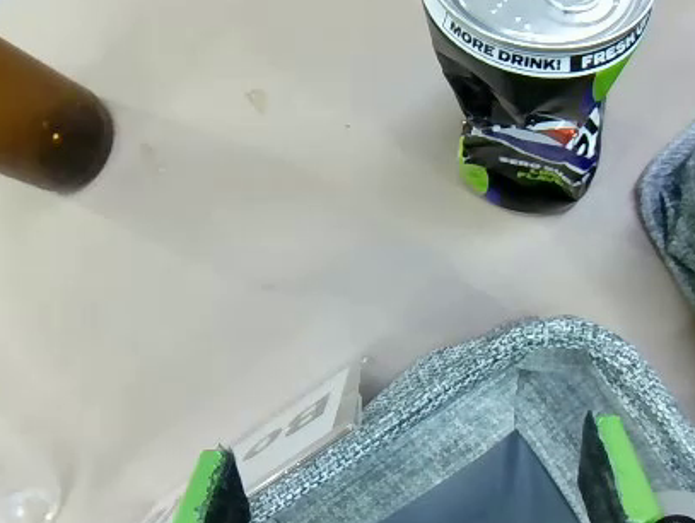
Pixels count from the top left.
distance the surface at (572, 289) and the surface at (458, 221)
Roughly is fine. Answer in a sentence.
My estimate is 0.05 metres.
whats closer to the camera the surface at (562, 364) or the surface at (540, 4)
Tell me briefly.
the surface at (540, 4)
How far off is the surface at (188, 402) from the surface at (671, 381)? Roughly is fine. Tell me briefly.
Close to 0.20 metres.
